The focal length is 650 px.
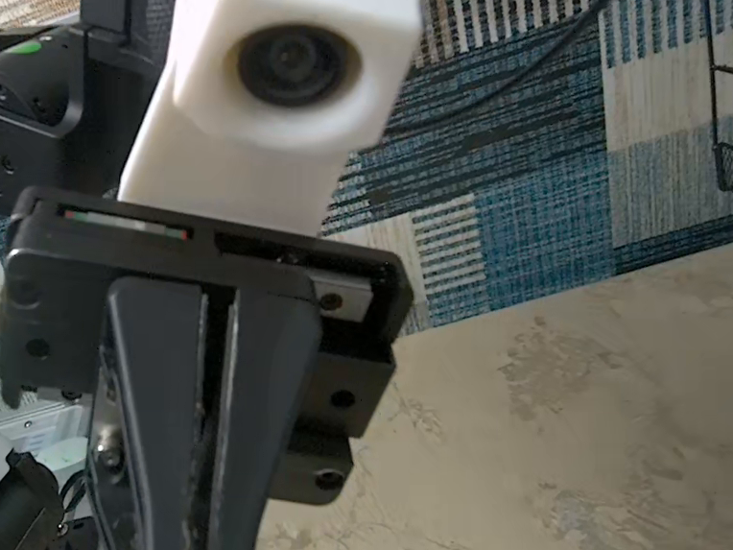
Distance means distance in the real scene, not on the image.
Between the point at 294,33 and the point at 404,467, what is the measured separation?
51.7 cm

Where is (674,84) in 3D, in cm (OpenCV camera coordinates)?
(29.8, -18.5, 76.8)

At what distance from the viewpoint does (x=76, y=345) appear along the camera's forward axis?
146 mm

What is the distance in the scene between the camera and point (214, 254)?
0.150 m

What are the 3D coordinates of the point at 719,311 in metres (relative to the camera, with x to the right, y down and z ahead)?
(0.298, 0.028, 0.693)

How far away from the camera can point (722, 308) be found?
2.284 feet

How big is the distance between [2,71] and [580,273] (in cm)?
72.8

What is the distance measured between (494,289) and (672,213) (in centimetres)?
19.9

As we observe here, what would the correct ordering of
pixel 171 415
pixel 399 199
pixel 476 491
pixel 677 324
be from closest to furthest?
pixel 171 415 → pixel 476 491 → pixel 677 324 → pixel 399 199

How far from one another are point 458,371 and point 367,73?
1.909 ft

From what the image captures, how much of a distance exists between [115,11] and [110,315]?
11.7cm

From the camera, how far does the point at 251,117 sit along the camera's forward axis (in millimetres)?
115

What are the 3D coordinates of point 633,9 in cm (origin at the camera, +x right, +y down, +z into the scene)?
(24.8, -24.7, 72.4)

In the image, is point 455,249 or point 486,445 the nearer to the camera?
point 486,445

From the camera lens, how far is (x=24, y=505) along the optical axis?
0.431 meters

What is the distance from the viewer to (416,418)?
2.073 ft

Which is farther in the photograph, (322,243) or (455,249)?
(455,249)

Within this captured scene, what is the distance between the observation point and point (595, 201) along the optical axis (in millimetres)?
805

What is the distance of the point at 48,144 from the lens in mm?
209

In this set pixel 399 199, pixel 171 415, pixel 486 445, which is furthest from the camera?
pixel 399 199

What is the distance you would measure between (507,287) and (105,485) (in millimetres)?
709

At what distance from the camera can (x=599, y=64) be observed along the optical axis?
739 mm
